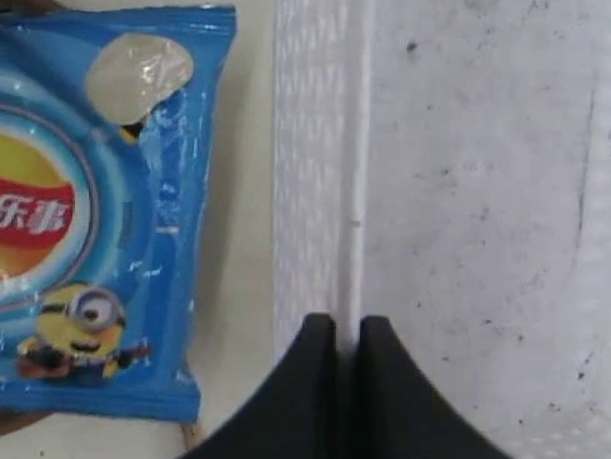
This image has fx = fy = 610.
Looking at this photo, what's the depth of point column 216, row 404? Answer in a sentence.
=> The range from the camera to point column 216, row 404 is 242 millimeters.
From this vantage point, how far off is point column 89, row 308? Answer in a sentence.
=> The scene depth at point column 89, row 308 is 184 millimeters.
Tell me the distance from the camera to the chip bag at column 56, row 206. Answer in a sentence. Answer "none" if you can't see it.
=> From the viewpoint of this photo, the chip bag at column 56, row 206 is 180 millimeters away.
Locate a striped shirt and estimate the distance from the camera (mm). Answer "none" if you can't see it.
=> none
